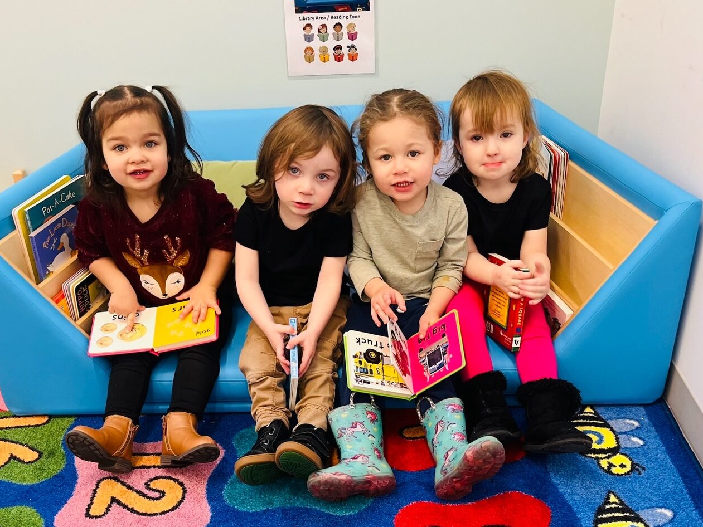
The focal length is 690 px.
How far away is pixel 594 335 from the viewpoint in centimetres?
141

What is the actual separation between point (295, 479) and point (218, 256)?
0.53 meters

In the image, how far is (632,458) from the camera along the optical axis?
4.53 ft

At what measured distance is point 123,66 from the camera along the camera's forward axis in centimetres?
196

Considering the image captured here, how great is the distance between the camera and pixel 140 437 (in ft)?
4.90

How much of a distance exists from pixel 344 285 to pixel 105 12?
1.03m

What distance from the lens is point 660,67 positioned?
63.3 inches

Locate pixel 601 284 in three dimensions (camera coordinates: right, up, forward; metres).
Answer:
(0.51, -0.04, 1.42)

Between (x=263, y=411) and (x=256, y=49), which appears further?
(x=256, y=49)

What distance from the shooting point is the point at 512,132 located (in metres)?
1.44

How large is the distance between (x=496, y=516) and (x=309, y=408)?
1.34 feet

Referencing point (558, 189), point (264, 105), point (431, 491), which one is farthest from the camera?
point (264, 105)

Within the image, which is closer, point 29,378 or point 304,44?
point 29,378

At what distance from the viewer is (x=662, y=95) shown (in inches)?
62.5

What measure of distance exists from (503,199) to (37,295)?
1016mm

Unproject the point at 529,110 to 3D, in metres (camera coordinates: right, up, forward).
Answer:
(0.37, 0.32, 1.44)

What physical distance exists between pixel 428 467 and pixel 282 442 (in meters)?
0.30

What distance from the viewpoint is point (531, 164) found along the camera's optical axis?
5.01 feet

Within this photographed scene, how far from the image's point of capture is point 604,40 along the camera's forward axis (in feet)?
6.36

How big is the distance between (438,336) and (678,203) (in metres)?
0.52

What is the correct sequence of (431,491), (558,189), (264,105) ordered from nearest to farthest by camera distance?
(431,491), (558,189), (264,105)

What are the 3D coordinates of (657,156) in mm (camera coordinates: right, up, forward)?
(705, 247, 1601)

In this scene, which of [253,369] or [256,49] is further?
[256,49]
